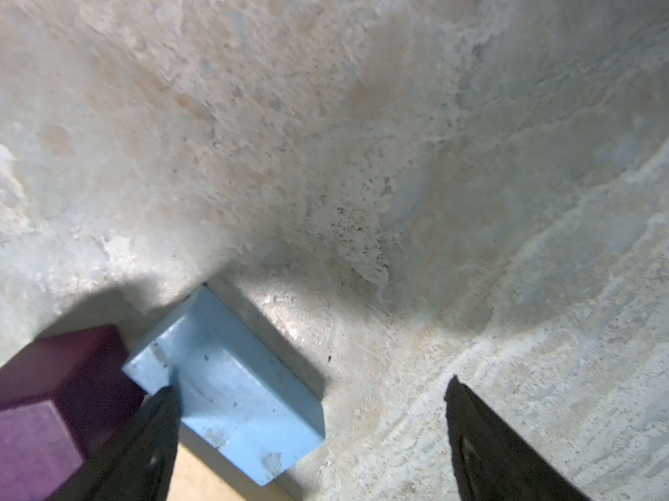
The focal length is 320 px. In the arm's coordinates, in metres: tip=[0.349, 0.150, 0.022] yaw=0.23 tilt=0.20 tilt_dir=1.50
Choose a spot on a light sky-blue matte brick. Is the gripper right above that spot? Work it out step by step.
Light sky-blue matte brick: pixel (251, 409)
Going straight down, the gripper lands at: (304, 358)
Offset right in the picture ≈ -0.017 m
Offset up in the picture ≈ -0.005 m
Picture right, in the arm's axes = (cos(yaw), sin(yaw)) = (cos(0.23), sin(0.23)) = (0.974, 0.228)
Picture up, in the arm's axes = (-sin(yaw), cos(yaw)) = (-0.228, 0.974)
Move = offset right · picture right + offset up · picture up = -0.017 · (0.974, 0.228) + (-0.005) · (-0.228, 0.974) = (-0.015, -0.009) m
Goal = tip + move = (0.349, 0.150) + (-0.015, -0.009) = (0.334, 0.141) m
Length of the move = √((-0.015)² + (-0.009)²) = 0.017 m
Lined up (within 0.02 m)? 0.017 < 0.02, so yes
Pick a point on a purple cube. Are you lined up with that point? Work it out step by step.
Purple cube: pixel (53, 405)
Going straight down, the gripper lands at: (304, 358)
Offset right in the picture ≈ -0.063 m
Offset up in the picture ≈ 0.013 m (measured parallel to the ground, though from here the point appears below the landing spot)
Picture right, in the arm's axes = (cos(yaw), sin(yaw)) = (cos(0.23), sin(0.23)) = (0.974, 0.228)
Picture up, in the arm's axes = (-sin(yaw), cos(yaw)) = (-0.228, 0.974)
Move = offset right · picture right + offset up · picture up = -0.063 · (0.974, 0.228) + 0.013 · (-0.228, 0.974) = (-0.064, -0.002) m
Goal = tip + move = (0.349, 0.150) + (-0.064, -0.002) = (0.285, 0.148) m
Length of the move = √((-0.064)² + (-0.002)²) = 0.064 m
Lined up (within 0.02 m)? 0.064 ≥ 0.02, so no
